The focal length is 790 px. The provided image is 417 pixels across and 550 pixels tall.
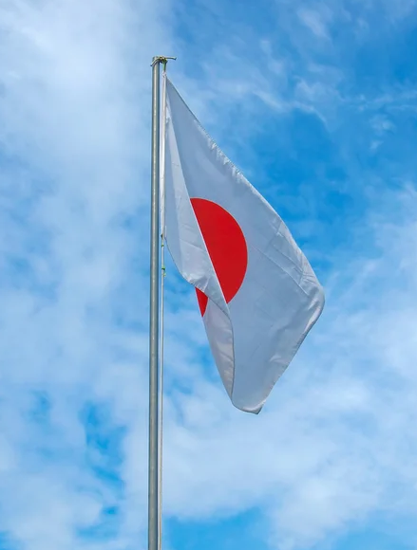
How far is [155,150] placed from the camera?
45.2ft

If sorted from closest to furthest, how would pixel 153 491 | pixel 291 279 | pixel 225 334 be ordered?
pixel 153 491 → pixel 225 334 → pixel 291 279

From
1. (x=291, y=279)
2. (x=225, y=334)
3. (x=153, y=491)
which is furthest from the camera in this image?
(x=291, y=279)

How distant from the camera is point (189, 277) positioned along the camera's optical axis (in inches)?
516

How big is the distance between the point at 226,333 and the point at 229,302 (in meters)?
1.77

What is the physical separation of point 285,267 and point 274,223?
947mm

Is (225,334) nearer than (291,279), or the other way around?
(225,334)

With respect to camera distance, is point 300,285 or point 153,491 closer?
point 153,491

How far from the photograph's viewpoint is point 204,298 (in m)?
14.3

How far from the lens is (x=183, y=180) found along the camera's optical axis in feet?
47.0

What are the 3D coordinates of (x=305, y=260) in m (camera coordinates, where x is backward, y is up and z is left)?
(-16.56, 0.31, -2.04)

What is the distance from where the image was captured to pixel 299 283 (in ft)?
53.3

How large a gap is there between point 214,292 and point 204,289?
0.18m

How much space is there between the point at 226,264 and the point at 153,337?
3.67 m

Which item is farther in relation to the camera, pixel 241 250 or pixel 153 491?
pixel 241 250

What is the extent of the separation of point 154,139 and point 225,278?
311 centimetres

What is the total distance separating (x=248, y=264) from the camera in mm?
15680

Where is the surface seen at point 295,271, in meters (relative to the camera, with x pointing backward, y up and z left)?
(-16.30, 0.07, -1.81)

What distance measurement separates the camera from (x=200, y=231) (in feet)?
46.5

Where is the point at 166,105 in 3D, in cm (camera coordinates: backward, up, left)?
(-1480, 318, 78)

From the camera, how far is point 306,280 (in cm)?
1638

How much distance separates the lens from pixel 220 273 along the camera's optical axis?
50.1ft

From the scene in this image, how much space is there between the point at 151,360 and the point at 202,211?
4.14 meters
